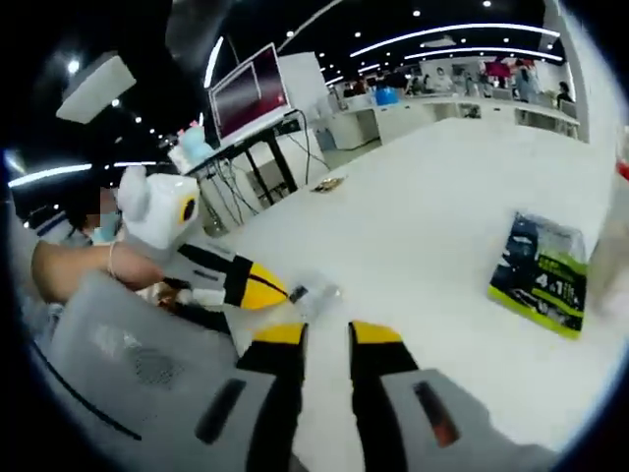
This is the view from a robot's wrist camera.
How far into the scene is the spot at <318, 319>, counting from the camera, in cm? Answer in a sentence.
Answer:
The z-distance from the camera to the spot at <318, 319> is 18.1 centimeters.
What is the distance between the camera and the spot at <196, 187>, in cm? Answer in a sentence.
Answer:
From the lens, the spot at <196, 187> is about 15.7 centimeters away.
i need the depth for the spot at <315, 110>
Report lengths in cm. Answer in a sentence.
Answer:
The image puts the spot at <315, 110> at a depth of 401.9 centimeters.
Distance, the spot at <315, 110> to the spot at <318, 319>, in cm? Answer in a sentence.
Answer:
distance from the spot at <315, 110> to the spot at <318, 319> is roughly 473.0 centimeters
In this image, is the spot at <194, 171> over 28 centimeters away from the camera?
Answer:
Yes
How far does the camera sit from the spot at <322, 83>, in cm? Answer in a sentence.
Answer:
In camera coordinates, the spot at <322, 83> has a depth of 393.4 centimeters.
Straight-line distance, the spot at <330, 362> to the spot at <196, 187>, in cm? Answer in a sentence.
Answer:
The spot at <330, 362> and the spot at <196, 187> sit about 19.0 centimeters from each other.
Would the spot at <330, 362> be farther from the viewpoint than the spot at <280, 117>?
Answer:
No
